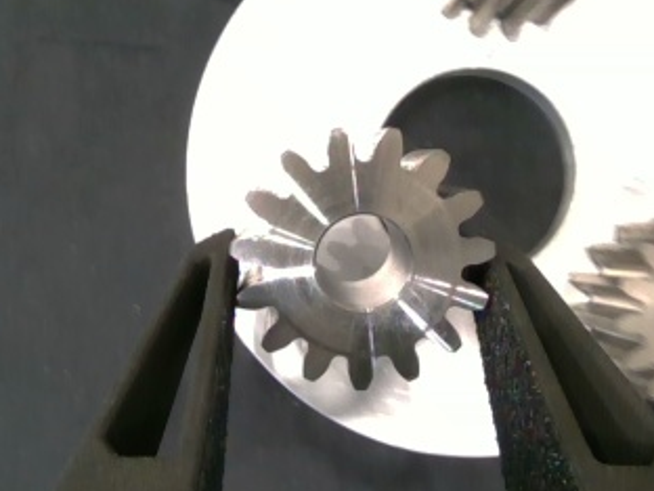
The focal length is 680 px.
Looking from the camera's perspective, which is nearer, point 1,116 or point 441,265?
point 441,265

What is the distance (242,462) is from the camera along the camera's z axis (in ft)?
0.575

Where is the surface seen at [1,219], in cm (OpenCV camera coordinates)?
(-8.4, -0.7, 17.1)

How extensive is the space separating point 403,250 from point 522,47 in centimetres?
9.1

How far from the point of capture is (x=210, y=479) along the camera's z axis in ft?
0.255

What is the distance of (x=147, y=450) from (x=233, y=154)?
10.0 cm

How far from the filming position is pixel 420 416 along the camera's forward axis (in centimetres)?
17.3

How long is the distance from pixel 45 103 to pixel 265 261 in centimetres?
9.8

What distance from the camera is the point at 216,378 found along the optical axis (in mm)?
88

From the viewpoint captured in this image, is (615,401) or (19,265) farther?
(19,265)

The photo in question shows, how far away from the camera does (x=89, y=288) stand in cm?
17.3

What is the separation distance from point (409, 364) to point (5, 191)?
120 mm

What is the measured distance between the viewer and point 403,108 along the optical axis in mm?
178

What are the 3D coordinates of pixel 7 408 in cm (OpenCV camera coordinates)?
(-8.3, 4.2, 17.1)

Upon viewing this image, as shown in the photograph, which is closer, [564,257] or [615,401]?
[615,401]

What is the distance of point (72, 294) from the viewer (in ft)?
0.565

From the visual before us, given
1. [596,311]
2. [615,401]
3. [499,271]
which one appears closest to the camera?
[615,401]

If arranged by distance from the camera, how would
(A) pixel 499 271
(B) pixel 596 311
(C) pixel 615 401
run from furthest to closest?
(B) pixel 596 311 → (A) pixel 499 271 → (C) pixel 615 401

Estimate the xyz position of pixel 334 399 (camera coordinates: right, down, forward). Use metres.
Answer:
(0.002, 0.039, 0.172)

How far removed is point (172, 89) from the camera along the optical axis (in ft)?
0.572

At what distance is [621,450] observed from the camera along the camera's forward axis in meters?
0.084

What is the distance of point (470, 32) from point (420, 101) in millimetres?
20
